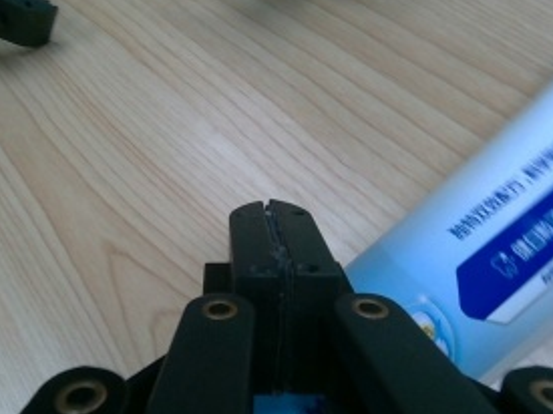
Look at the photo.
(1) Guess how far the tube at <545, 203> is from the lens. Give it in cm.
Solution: Roughly 10.4 centimetres.
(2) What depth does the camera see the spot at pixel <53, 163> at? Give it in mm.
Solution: 161 millimetres.
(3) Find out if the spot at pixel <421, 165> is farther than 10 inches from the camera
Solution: No
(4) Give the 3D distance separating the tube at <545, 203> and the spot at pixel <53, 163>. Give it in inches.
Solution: Around 6.2 inches.
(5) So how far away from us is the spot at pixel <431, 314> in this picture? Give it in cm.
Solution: Roughly 9.3 centimetres.
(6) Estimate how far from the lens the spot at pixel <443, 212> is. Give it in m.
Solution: Roughly 0.104 metres from the viewpoint.
